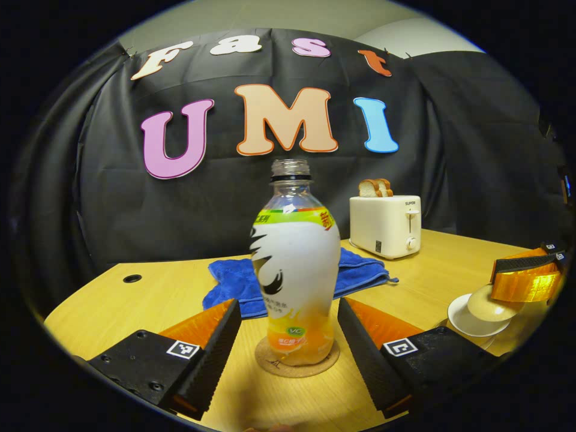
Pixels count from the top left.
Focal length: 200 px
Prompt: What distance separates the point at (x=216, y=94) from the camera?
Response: About 52.6 cm.

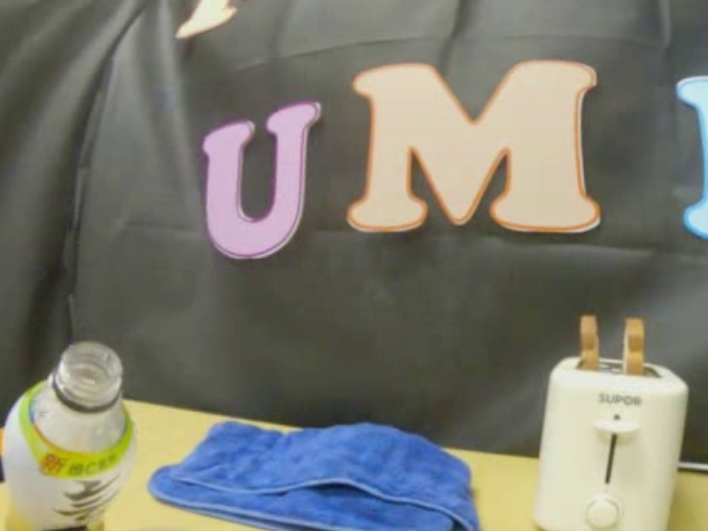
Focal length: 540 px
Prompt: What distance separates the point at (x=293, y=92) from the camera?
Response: About 91.3 cm.

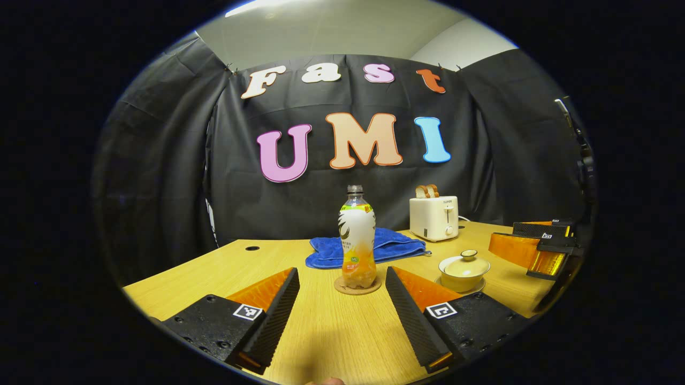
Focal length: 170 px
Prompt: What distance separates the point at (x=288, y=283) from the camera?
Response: About 11.0 cm.

